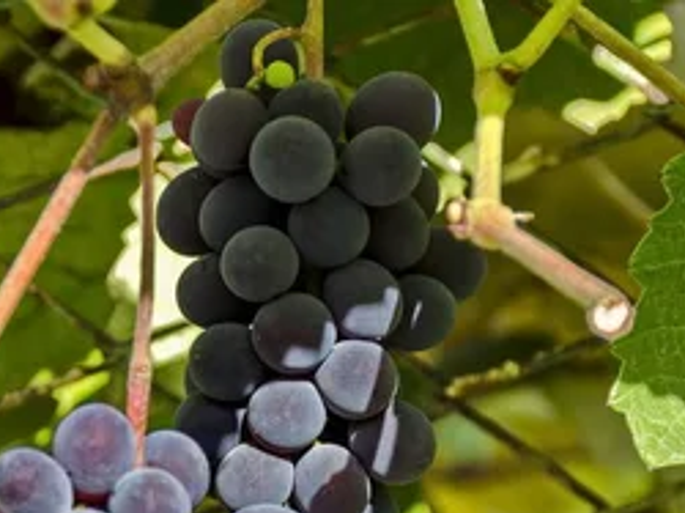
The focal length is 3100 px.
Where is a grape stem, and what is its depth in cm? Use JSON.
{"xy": [146, 286], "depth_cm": 53.9}
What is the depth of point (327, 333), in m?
0.56
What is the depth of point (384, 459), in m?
0.57
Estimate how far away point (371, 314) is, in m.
0.56
